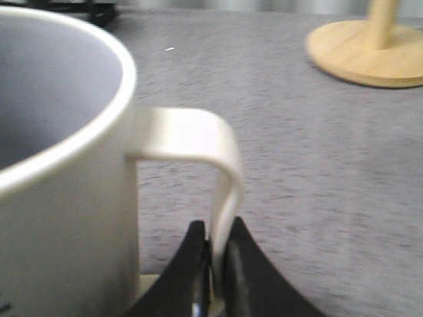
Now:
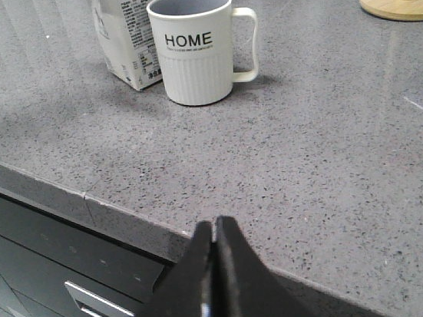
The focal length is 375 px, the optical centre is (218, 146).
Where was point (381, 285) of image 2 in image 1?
out of view
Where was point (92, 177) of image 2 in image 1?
out of view
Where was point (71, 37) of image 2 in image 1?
out of view
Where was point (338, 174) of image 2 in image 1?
out of view
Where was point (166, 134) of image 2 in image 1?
out of view
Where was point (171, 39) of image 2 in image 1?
out of view
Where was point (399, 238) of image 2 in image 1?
out of view
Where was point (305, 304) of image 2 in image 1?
on the gripper
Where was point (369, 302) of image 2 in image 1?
out of view
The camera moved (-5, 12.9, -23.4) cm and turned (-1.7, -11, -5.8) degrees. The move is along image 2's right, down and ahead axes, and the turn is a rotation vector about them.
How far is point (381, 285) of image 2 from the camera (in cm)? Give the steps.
In image 1: out of view, so can't triangulate
Depth ≈ 21.4 cm
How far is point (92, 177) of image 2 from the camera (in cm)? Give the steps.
In image 1: out of view, so can't triangulate
Depth ≈ 31.6 cm
